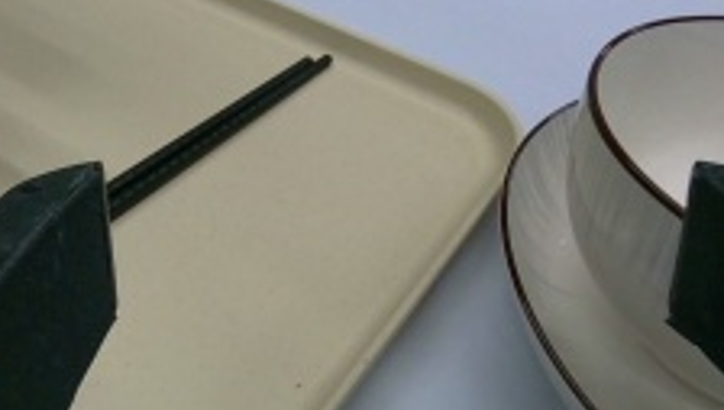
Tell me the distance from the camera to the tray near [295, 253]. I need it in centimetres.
I'd estimate 20 centimeters.
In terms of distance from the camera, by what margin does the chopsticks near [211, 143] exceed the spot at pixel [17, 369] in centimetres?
By about 16 centimeters.
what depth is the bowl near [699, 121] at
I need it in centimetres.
The camera is 20 centimeters from the bowl near [699, 121].
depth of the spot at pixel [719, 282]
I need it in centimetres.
About 9 centimeters.
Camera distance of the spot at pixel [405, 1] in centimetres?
That's 33 centimeters.
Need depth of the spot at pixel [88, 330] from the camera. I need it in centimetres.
It's roughly 9 centimeters from the lens.
